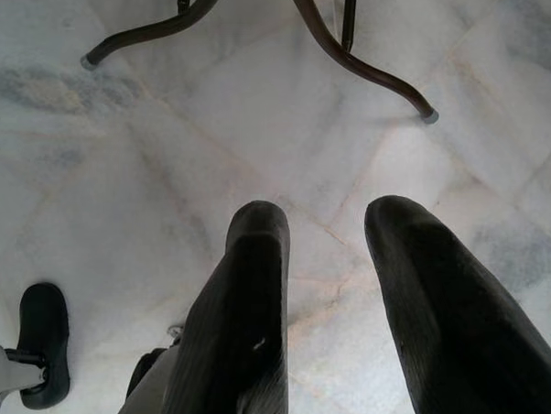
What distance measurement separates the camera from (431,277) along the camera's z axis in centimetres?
6.4

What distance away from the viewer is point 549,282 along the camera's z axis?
66.9 cm

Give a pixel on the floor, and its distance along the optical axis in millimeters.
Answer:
(124,171), 632 millimeters

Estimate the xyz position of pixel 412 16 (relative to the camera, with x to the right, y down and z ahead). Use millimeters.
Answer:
(256, -356, 687)

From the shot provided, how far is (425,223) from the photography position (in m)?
0.078

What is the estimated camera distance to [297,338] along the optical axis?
0.624m

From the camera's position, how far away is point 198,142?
2.110 feet

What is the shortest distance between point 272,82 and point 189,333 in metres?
0.640

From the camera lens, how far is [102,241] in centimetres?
62.1

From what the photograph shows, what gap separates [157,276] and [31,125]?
332 millimetres

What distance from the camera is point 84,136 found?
0.632 metres

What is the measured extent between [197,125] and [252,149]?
10.4cm

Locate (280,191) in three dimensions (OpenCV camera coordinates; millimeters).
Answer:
(8, -26, 645)

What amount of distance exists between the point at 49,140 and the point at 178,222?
257mm

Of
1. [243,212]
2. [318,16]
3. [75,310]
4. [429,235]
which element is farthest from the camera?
[75,310]

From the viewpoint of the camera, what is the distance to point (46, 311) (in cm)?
57.2

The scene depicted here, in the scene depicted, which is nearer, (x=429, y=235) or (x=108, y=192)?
(x=429, y=235)

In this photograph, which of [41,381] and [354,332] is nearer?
[41,381]
